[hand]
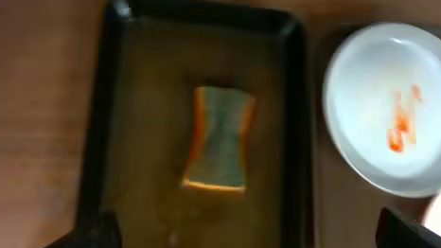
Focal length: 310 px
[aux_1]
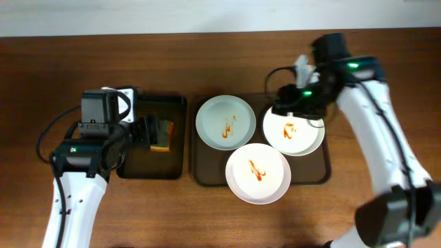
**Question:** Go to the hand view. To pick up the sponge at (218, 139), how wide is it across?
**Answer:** That'd be about 5.1 centimeters.

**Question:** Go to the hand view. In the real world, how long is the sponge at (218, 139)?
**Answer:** 9.6 centimeters.

